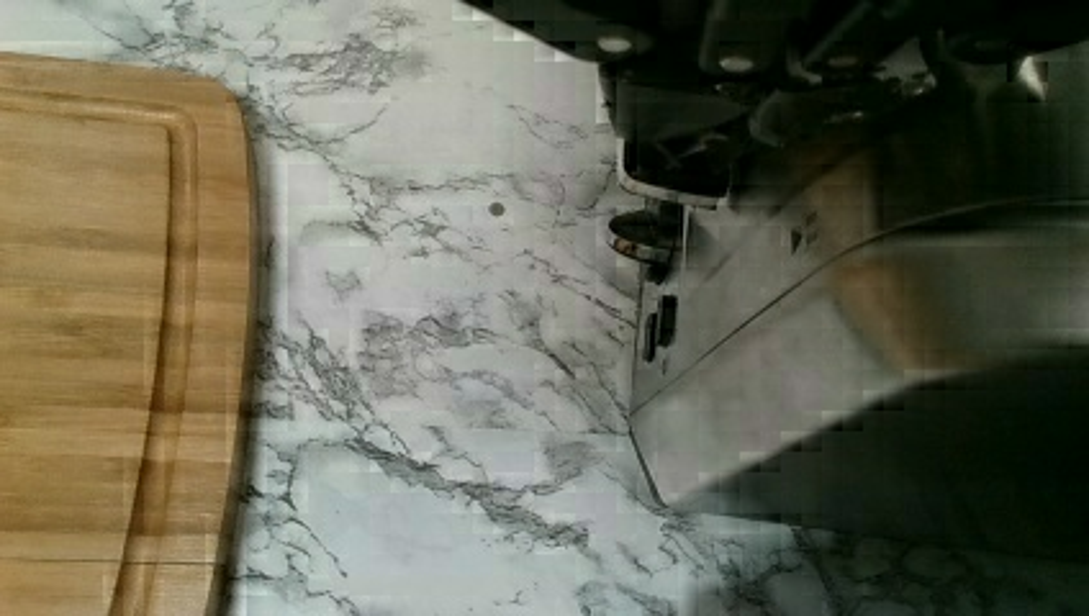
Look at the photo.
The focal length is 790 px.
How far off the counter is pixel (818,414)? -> About 12.6 cm
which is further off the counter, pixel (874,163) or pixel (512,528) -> Pixel (874,163)
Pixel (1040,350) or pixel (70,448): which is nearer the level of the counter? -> Pixel (70,448)
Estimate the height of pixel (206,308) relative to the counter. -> About 1.8 cm
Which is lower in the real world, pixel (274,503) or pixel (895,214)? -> Pixel (274,503)
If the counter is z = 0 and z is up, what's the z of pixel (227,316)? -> About 1.8 cm
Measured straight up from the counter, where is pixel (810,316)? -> About 13.8 cm
